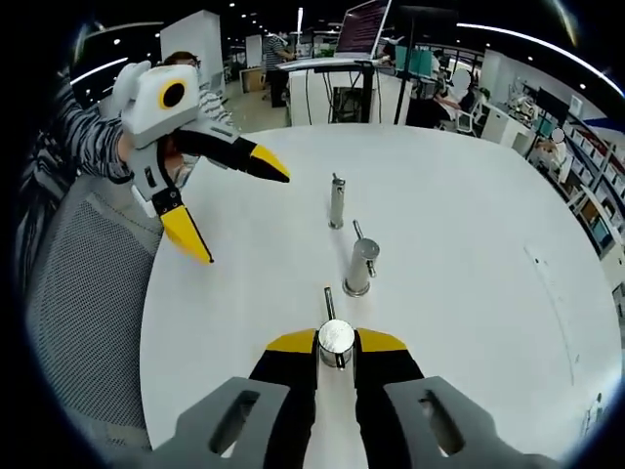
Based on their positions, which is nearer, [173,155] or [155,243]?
[173,155]

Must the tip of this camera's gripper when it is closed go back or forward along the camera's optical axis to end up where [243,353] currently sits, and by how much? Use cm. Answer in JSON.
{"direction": "forward", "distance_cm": 2.8}

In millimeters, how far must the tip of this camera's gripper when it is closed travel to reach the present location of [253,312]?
90

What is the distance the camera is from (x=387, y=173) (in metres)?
0.326

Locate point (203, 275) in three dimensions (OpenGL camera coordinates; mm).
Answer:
(-136, -40, -202)

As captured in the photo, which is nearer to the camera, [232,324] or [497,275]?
[232,324]

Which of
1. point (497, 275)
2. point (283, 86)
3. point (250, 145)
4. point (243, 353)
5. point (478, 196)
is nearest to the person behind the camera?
point (243, 353)

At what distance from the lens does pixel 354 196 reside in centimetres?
28.5

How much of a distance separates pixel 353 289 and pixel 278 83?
3637 mm

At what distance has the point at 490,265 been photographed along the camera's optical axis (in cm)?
21.1

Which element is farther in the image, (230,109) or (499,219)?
(230,109)

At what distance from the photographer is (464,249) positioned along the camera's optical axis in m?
0.227

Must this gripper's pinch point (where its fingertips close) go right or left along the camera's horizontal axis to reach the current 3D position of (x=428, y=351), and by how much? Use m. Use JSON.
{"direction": "right", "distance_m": 0.092}

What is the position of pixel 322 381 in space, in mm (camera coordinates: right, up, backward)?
(-2, -117, -142)

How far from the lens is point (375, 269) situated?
21.2cm

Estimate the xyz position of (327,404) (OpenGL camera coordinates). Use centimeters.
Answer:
(0.2, -13.3, -12.9)

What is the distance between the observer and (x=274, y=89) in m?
2.693

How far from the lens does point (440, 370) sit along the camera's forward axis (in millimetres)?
140

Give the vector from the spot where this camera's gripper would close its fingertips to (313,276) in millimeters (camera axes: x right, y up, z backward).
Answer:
(-15, 25, -80)

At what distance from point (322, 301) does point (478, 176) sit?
43.0cm

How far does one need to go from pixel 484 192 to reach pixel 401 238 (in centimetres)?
25.5

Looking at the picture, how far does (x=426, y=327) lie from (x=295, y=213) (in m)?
0.202

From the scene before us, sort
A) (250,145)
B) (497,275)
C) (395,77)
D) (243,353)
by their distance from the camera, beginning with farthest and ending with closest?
(395,77) > (497,275) > (250,145) > (243,353)

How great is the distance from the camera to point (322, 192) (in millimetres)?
288

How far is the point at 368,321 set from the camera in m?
0.176

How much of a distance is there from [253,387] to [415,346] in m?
0.157

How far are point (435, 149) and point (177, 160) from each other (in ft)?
1.637
